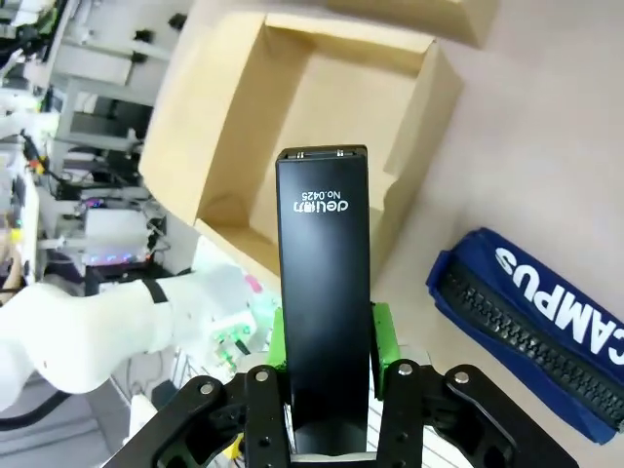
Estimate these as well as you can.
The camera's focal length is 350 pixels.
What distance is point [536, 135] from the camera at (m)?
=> around 0.251 meters
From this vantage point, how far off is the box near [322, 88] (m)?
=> around 0.370 meters
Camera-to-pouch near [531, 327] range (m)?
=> around 0.193 meters
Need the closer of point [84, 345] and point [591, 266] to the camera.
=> point [591, 266]
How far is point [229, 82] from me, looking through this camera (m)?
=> around 0.338 meters
